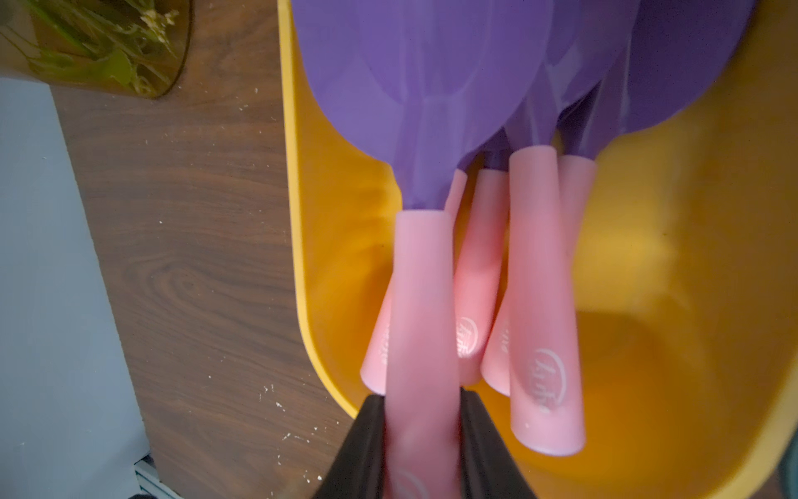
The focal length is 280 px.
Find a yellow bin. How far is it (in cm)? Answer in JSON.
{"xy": [685, 265], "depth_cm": 11.5}
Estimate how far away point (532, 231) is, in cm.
10.6
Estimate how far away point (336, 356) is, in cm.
14.0
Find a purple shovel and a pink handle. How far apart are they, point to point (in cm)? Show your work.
Purple shovel: pixel (422, 71), depth ~ 7.7 cm
Pink handle: pixel (422, 383), depth ~ 7.0 cm
Difference across the image ~ 7.7 cm
Depth difference = 7.7 - 7.0 = 0.7 cm
Straight-line distance = sqrt(difference across the image**2 + depth difference**2) = sqrt(7.7**2 + 0.7**2) = 7.7 cm
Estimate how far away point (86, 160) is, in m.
0.330
